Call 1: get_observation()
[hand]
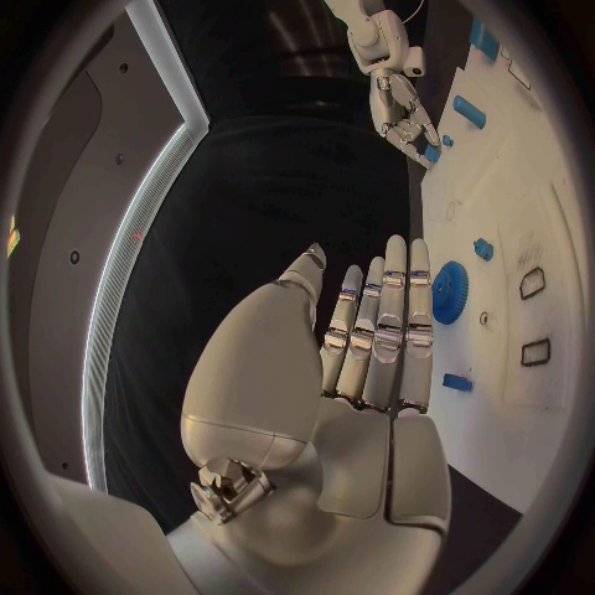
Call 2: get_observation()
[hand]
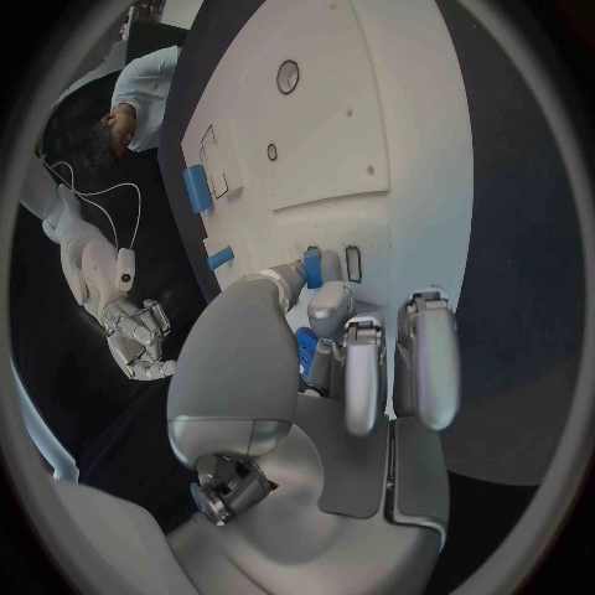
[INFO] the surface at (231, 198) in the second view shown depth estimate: 0.200m
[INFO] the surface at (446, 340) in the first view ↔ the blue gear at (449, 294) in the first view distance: 0.043m
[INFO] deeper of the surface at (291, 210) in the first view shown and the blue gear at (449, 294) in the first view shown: the surface at (291, 210) in the first view shown
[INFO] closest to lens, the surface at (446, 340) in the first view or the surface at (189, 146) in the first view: the surface at (446, 340) in the first view
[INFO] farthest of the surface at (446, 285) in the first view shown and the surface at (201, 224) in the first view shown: the surface at (201, 224) in the first view shown
